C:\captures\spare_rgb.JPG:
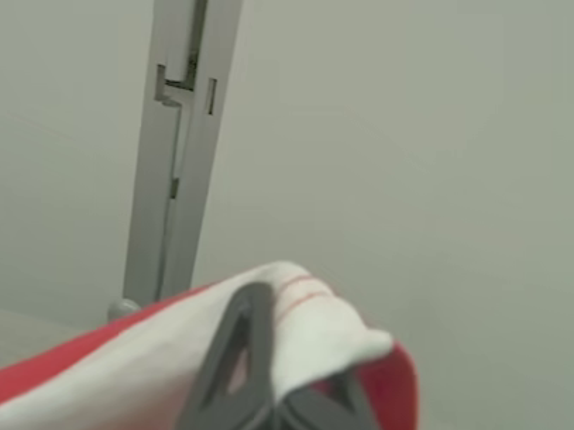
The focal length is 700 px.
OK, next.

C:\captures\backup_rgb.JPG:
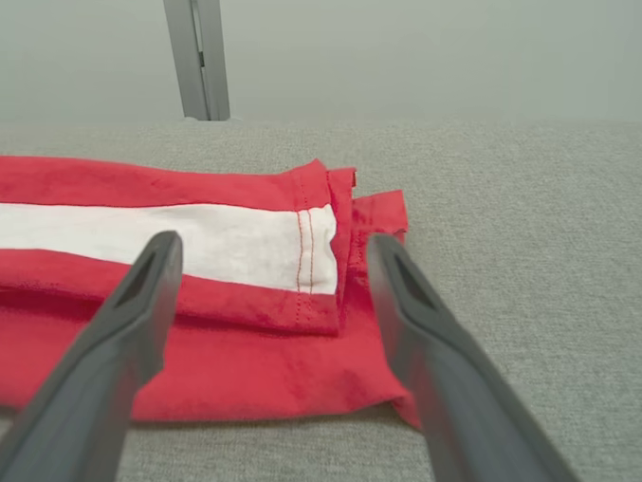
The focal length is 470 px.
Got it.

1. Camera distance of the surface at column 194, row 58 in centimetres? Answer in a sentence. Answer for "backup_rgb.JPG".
The surface at column 194, row 58 sits about 65.8 centimeters away.
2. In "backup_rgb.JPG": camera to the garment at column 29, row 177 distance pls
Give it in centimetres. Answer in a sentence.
The garment at column 29, row 177 sits about 22.0 centimeters away.
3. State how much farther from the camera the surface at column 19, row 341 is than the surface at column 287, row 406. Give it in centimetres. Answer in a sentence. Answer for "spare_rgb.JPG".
I'd say 34.7 centimeters.
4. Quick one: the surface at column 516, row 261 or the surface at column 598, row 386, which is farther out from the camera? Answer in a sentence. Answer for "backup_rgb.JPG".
The surface at column 516, row 261 is farther.
